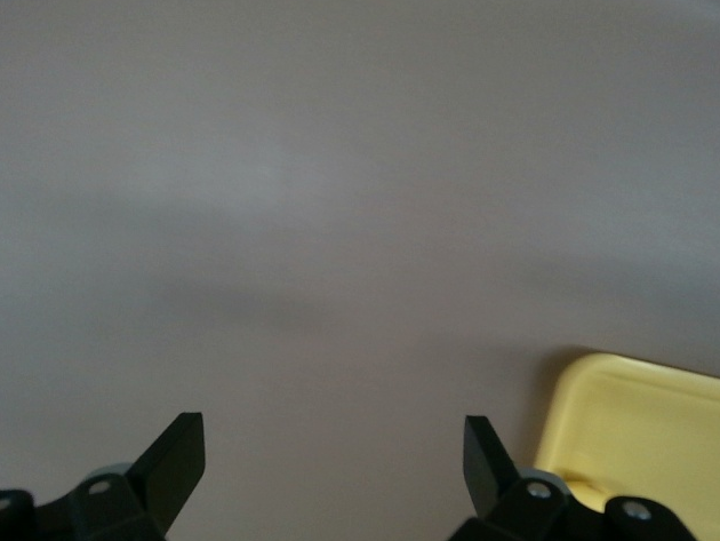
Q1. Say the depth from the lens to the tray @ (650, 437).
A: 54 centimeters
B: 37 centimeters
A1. B

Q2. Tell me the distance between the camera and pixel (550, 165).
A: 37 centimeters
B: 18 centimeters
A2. A

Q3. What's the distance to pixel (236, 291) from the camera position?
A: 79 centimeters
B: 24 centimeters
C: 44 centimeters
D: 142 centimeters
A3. C

